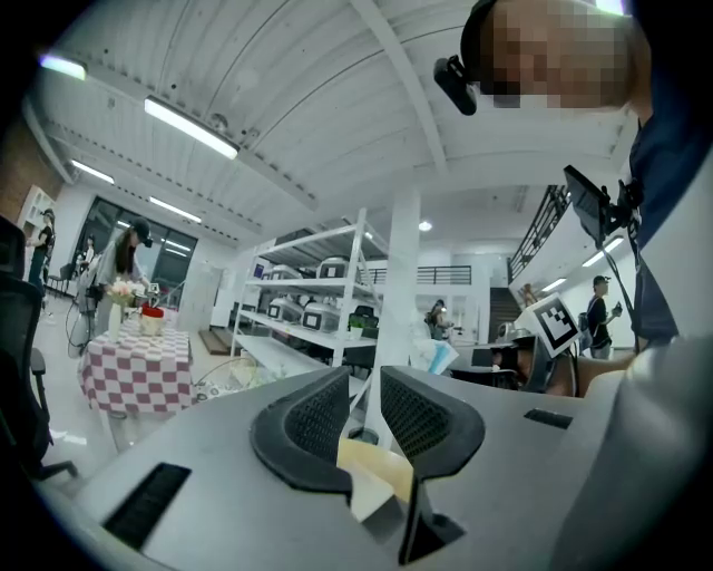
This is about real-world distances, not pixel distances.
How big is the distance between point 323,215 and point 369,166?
1.165 metres

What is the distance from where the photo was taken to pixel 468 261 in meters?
6.270

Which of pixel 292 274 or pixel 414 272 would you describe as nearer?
pixel 414 272

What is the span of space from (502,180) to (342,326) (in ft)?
7.005

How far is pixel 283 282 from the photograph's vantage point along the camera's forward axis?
156.3 centimetres

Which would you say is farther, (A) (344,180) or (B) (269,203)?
(B) (269,203)

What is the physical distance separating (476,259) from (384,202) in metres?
5.886

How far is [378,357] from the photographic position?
1.332 meters

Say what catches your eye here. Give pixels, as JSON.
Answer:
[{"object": "box", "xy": [369, 490]}]

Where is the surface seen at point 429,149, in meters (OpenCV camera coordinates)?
(0.706, -1.405, 1.421)

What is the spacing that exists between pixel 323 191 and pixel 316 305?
70.13 inches

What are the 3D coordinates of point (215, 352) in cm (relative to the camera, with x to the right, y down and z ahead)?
(-280.4, 132.1, 250.6)

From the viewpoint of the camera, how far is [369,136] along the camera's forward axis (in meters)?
1.397

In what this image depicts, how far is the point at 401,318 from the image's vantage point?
1.345 metres

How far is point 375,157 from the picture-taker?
5.419 ft

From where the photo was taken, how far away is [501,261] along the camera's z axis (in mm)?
5578

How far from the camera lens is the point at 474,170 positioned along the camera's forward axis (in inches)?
54.68

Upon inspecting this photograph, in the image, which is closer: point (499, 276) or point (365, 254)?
point (365, 254)
